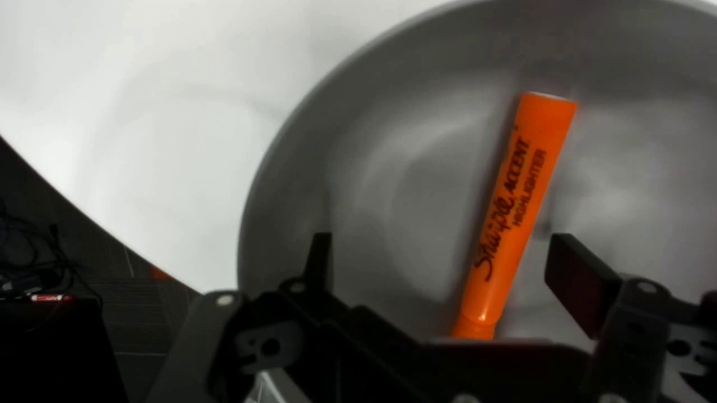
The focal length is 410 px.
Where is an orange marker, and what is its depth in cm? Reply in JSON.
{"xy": [512, 215], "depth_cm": 15.6}
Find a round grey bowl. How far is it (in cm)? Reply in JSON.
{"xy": [364, 168], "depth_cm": 15.8}
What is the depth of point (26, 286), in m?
1.14
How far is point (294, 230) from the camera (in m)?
0.14
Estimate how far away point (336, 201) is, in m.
0.15
